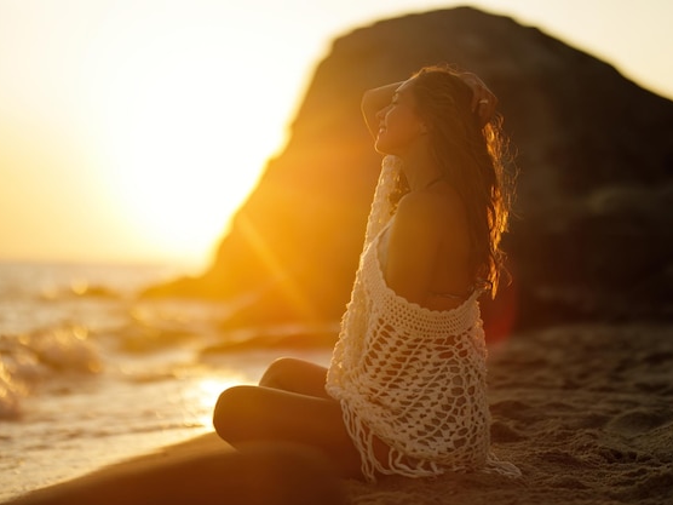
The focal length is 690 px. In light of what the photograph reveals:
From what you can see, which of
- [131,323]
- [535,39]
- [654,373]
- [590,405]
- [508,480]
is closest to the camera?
[508,480]

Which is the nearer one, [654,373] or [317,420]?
[317,420]

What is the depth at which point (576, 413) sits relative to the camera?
4.17 meters

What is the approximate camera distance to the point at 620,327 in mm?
9901

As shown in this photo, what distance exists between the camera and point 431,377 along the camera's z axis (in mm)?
2856

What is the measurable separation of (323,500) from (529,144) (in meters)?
17.2

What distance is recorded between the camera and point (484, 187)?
2.98 m

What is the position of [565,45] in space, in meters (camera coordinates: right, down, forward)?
(7.52, -6.78, 22.61)

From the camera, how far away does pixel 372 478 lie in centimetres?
286

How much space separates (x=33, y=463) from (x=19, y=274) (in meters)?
77.6

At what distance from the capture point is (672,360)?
6269mm

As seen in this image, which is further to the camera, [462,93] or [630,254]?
[630,254]

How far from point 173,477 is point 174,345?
12469 mm

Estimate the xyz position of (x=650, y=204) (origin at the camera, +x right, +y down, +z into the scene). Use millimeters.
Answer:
(6677, -1029, 14629)

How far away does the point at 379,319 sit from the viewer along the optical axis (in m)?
2.88

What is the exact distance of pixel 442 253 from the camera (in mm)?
2829

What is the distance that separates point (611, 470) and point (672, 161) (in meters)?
17.8

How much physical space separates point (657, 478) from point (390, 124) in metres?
1.82

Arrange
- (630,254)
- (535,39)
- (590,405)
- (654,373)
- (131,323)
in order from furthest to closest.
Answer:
1. (535,39)
2. (131,323)
3. (630,254)
4. (654,373)
5. (590,405)

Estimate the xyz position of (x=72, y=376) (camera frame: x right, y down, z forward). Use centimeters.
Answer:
(-356, 166, 942)

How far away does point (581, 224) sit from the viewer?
13.5 m

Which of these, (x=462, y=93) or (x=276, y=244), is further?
(x=276, y=244)

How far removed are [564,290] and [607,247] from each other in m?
1.56
